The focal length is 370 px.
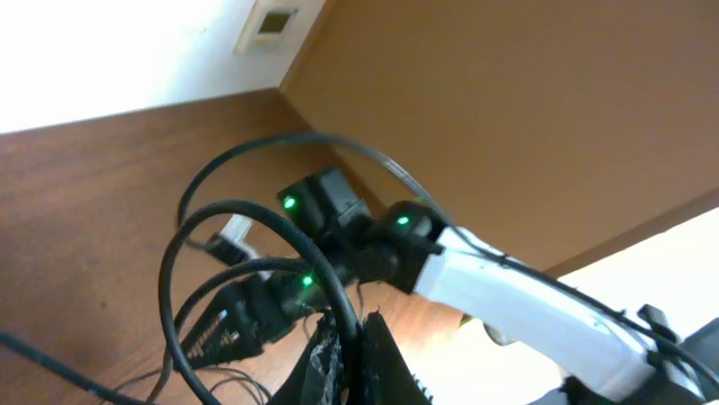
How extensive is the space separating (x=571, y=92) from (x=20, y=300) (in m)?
0.925

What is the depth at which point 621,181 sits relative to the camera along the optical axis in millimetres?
710

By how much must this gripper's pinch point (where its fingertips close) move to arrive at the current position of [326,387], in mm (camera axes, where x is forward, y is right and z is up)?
(-36, -5, 3)

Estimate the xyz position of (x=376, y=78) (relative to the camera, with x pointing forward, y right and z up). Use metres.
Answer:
(0.898, 0.041, 0.307)

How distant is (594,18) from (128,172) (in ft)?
2.828

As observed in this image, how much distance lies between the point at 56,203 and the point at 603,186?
3.136 ft

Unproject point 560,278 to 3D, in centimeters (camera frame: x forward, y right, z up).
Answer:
(83.1, 45.8, -17.3)

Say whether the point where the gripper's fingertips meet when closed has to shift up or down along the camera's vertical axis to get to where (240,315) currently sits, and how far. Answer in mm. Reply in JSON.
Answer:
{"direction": "down", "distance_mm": 66}

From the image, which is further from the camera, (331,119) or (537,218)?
(331,119)

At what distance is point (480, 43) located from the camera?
0.754 meters

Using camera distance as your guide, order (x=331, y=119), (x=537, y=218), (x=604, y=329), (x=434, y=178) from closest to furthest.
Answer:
(x=604, y=329), (x=537, y=218), (x=434, y=178), (x=331, y=119)

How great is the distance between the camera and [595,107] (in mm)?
689

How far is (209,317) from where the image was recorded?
0.325m

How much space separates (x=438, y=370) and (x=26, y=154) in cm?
82.6

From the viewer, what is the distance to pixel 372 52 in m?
0.880

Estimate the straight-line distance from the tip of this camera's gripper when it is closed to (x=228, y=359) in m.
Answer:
0.275

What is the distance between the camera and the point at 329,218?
14.40 inches

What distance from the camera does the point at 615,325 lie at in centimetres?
28.7

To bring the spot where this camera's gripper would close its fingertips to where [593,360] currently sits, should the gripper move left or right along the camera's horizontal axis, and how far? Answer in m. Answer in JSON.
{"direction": "right", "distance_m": 0.186}

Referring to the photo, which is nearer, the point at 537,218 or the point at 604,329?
the point at 604,329

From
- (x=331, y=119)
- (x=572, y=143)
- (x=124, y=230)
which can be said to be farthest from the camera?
(x=331, y=119)

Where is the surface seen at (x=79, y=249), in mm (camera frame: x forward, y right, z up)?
(509, -396, -65)

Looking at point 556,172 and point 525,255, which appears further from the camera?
point 525,255

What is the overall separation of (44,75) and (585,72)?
2.933 ft

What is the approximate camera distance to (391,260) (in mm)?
322

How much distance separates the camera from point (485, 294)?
312 millimetres

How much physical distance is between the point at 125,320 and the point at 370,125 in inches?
26.77
